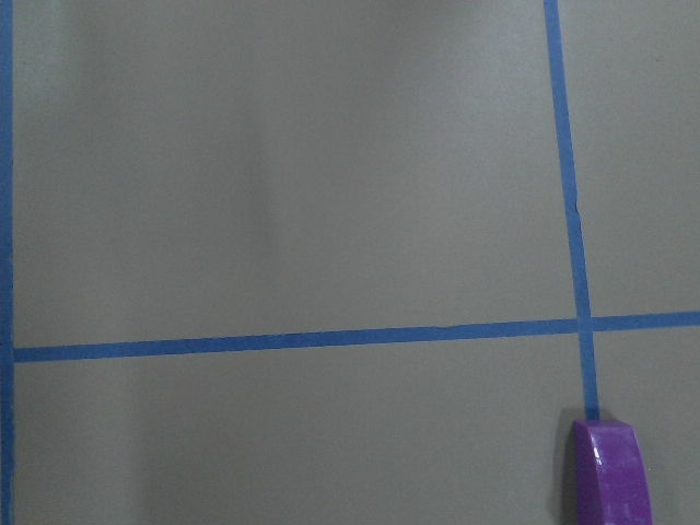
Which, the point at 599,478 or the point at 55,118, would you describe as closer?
the point at 599,478

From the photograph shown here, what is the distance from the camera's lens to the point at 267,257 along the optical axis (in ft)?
1.17

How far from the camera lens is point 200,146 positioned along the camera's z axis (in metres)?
0.36

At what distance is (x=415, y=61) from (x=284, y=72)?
9.4cm

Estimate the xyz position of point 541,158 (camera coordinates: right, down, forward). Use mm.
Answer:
(136, -77, 362)

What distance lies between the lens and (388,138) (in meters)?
0.36

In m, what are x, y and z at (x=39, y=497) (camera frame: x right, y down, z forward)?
(-0.212, 0.158, 0.345)

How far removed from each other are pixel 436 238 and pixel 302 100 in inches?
5.45

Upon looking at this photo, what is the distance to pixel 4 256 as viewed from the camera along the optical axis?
14.05 inches

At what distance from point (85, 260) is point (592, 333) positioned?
1.172 ft

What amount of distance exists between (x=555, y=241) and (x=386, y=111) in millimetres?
151

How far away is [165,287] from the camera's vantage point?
0.36 m

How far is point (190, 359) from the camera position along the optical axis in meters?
0.35

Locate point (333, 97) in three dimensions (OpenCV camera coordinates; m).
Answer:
(-0.013, -0.121, 0.366)

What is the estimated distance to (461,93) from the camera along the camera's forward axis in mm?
366

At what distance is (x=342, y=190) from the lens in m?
0.36

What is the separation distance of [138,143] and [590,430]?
14.34 inches

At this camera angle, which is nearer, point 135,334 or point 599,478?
point 599,478

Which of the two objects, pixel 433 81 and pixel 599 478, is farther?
pixel 433 81

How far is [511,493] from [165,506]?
0.771 feet

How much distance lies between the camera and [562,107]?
365 millimetres
